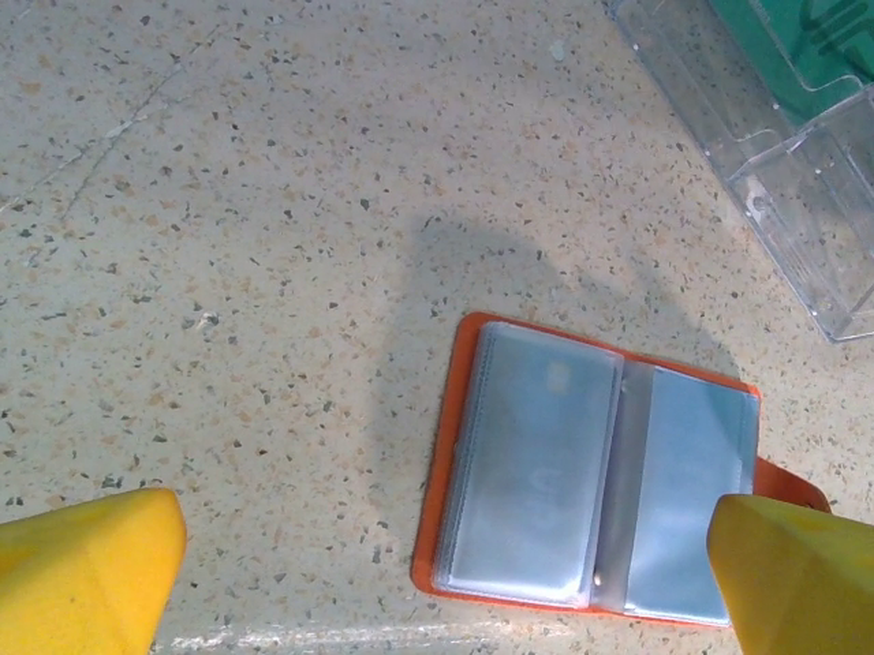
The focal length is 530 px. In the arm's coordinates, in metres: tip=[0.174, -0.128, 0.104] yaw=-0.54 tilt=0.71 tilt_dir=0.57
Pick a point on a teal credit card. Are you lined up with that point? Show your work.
Teal credit card: pixel (792, 27)
Going straight down, the gripper lands at: (345, 466)
Gap right in the image ≈ 0.184 m
Gap up in the image ≈ 0.186 m
Image right, in the arm's axes = (cos(yaw), sin(yaw)) = (cos(-0.54), sin(-0.54)) = (0.858, -0.514)
Image up, in the arm's axes = (-sin(yaw), cos(yaw)) = (0.514, 0.858)
Move = gap right × image right + gap up × image up = 0.184 × (0.858, -0.514) + 0.186 × (0.514, 0.858) = (0.253, 0.065) m
New position = tip + move = (0.174, -0.128) + (0.253, 0.065) = (0.427, -0.063) m
Length of the move = √(0.253² + 0.065²) = 0.261 m
Lined up (within 0.02 m)? 0.261 ≥ 0.02, so no
